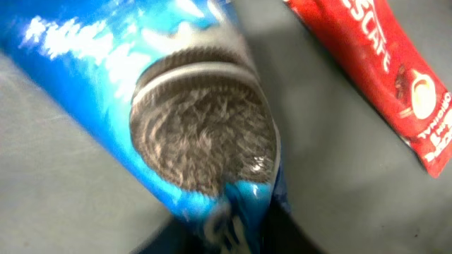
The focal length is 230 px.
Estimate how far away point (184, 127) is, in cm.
6.5
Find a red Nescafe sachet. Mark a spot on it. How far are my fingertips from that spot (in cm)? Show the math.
Where the fingertips would meet: pixel (225, 208), depth ~ 9.5 cm
Red Nescafe sachet: pixel (355, 27), depth ~ 8.8 cm
Forward = object depth - fingertip depth = 8.8 - 9.5 = -0.7 cm
Right of the fingertips ~ 5.0 cm
Down from the fingertips ~ -7.2 cm
Distance = sqrt(forward**2 + right**2 + down**2) = sqrt((-0.7)**2 + 5.0**2 + (-7.2)**2) = 8.8 cm
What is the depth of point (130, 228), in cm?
8.7
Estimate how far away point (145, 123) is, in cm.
6.4
